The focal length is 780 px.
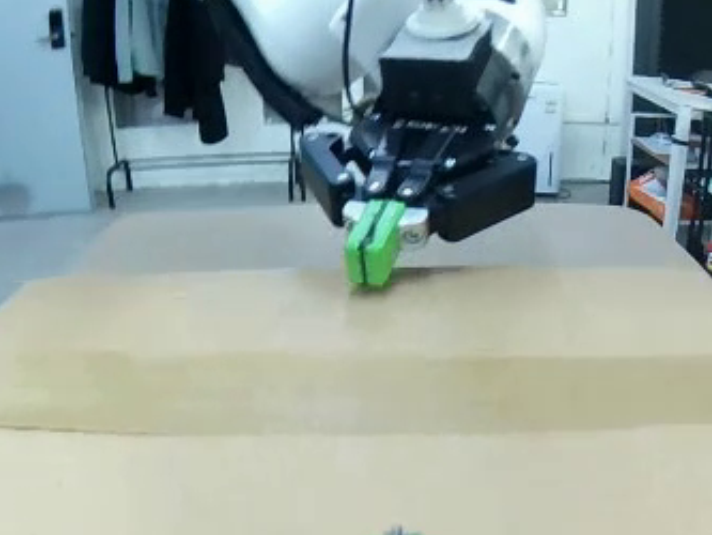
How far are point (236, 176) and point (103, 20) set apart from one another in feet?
3.489

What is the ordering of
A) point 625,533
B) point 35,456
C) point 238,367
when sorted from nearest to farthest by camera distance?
point 625,533 → point 35,456 → point 238,367

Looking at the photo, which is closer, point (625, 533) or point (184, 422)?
point (625, 533)

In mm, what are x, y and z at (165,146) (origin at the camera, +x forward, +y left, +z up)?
(3948, 982, 644)

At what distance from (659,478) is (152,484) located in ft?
0.489

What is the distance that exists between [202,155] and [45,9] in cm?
111.1

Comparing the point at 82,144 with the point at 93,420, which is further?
the point at 82,144

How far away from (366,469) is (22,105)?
3.760 m

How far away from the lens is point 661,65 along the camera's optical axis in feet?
12.503

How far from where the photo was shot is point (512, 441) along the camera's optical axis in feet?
0.758

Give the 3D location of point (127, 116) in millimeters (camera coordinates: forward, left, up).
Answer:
(3884, 1175, 804)

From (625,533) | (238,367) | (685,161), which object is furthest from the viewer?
(685,161)

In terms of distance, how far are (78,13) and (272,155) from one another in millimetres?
1226

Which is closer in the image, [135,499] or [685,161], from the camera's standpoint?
[135,499]

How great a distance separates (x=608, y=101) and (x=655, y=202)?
50.21 inches

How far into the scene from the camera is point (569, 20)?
3.773m

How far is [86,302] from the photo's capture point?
0.348m

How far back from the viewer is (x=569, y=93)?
3.907 metres

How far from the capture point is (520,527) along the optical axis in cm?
19.3

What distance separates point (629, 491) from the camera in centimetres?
20.5

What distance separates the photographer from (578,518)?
0.641 ft

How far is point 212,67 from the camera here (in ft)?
11.624

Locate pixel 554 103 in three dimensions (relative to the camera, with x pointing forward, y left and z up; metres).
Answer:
(3.616, -0.949, 0.801)
